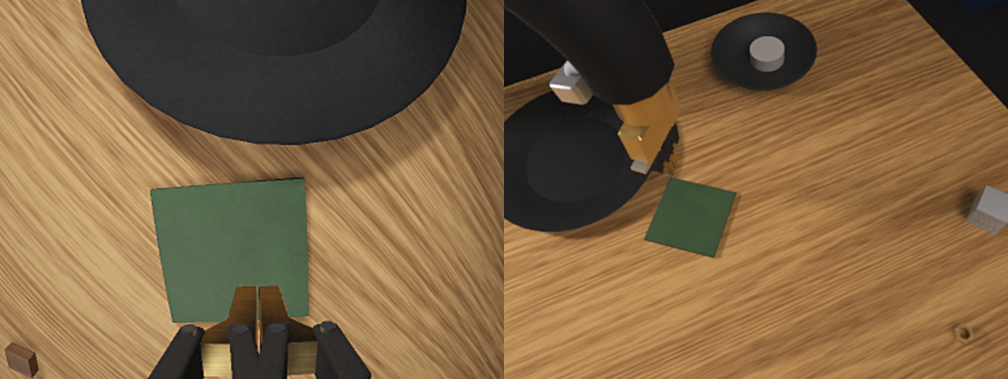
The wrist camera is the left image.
The depth of the block at column 21, row 359 is 9.3 inches.
Only counting the approach direction, the tile at column 231, row 245 is forward of the fingertip plane by 3.4 inches.
Relative to where the gripper currently aims, the block at column 21, row 359 lies 8.5 inches left and 5.2 inches down.
The left/right gap between the gripper fingers and the tile at column 231, row 245 measures 0.6 inches left.
